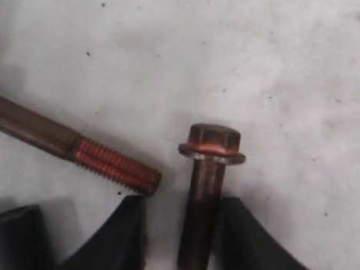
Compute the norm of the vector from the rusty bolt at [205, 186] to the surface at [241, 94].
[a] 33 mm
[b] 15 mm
a
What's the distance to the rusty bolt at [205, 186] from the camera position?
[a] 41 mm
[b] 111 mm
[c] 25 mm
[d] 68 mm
b
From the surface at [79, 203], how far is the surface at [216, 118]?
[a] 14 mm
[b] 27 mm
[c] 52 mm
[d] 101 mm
c
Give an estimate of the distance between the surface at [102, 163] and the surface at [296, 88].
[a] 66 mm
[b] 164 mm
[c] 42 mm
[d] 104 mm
a
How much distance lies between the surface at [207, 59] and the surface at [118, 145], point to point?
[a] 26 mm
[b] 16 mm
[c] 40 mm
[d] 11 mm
c
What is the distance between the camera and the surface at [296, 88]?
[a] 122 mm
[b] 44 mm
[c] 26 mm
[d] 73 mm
a
